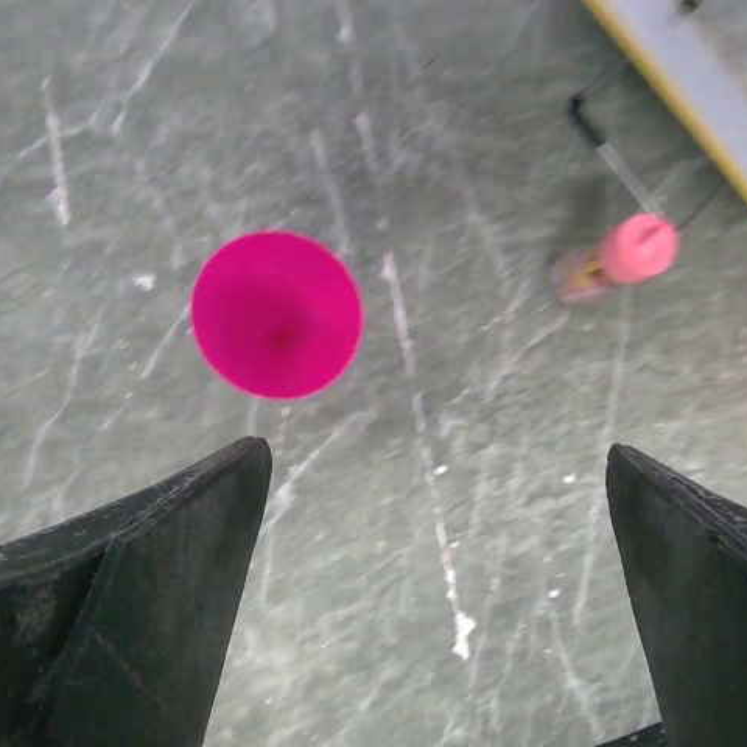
Input: I'm curious how wide the pink disc at (638,249) is.
Output: Around 0.05 m
Input: In this picture, how far from the camera is the pink disc at (638,249)?
Output: Around 0.39 m
